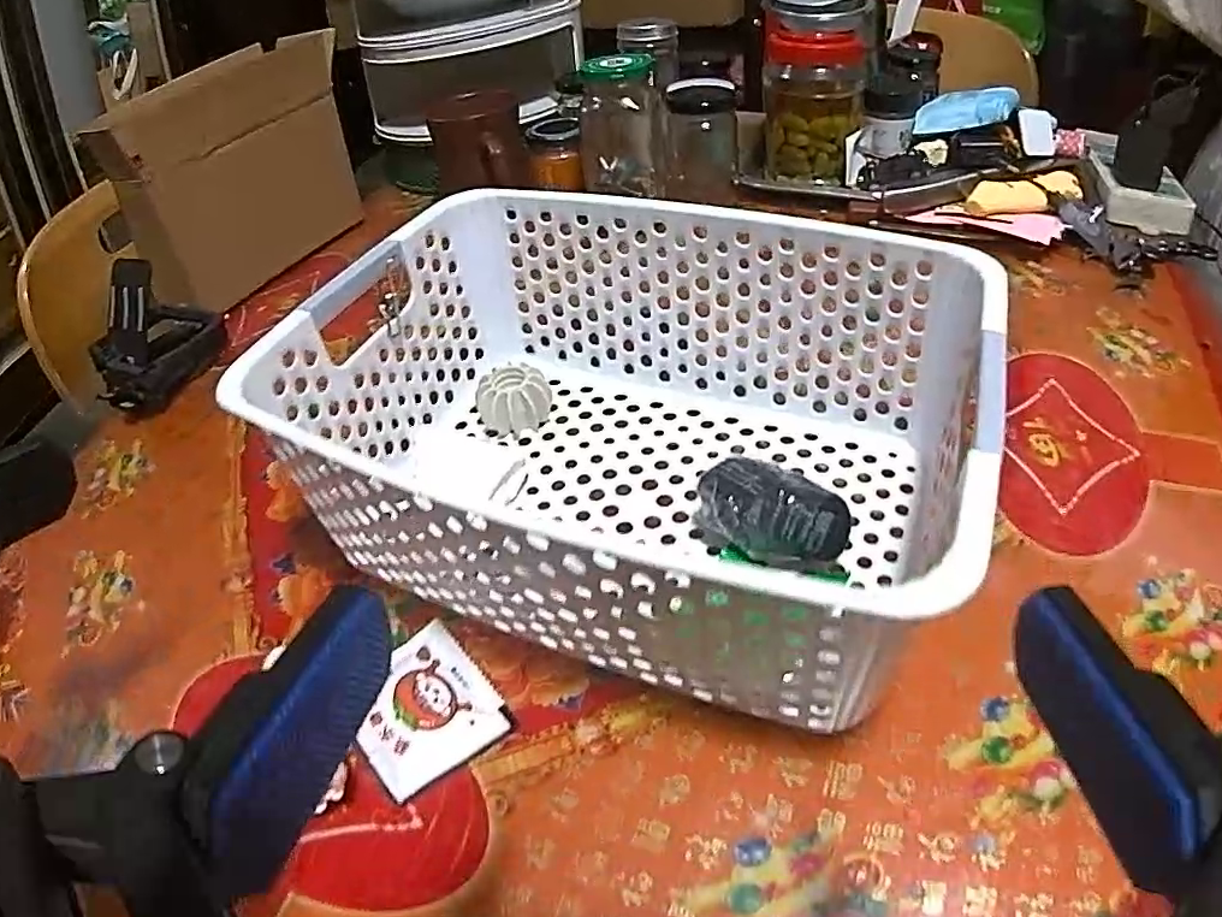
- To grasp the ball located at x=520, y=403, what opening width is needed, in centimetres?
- Around 4.4 cm
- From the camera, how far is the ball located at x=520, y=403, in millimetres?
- Around 400 mm
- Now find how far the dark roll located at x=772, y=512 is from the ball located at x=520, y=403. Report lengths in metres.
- Around 0.164 m
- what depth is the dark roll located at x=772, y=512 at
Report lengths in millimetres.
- Around 312 mm
